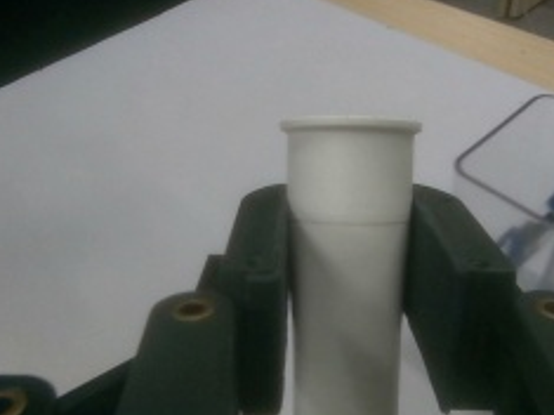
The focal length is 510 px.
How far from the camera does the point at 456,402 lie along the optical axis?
0.07 metres

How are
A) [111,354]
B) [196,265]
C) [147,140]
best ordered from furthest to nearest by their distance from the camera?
[147,140] → [196,265] → [111,354]

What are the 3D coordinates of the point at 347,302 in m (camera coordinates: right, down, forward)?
(0.011, 0.014, 0.077)

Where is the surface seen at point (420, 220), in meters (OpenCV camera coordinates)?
(0.023, 0.002, 0.080)

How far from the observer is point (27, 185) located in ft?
1.18

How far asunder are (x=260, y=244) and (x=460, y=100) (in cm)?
33.0

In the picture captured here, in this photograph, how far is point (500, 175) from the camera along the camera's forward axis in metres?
0.20

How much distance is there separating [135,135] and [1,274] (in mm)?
132

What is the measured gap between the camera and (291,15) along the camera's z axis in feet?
1.57

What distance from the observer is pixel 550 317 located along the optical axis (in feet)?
0.21

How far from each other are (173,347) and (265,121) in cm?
32.4

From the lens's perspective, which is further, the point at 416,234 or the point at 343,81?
the point at 343,81

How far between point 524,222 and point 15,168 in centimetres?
34.2

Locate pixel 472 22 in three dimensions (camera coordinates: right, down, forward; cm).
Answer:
(18.7, -17.7, 47.4)

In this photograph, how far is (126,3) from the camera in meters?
1.05

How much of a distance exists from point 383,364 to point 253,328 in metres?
0.02

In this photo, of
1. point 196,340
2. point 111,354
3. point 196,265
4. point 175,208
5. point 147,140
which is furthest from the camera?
point 147,140

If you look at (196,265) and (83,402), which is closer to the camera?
(83,402)

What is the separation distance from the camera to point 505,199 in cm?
16.6

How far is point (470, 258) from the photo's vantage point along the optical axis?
0.07m

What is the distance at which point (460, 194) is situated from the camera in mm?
181

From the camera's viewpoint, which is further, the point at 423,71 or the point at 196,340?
the point at 423,71

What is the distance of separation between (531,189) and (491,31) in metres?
0.31
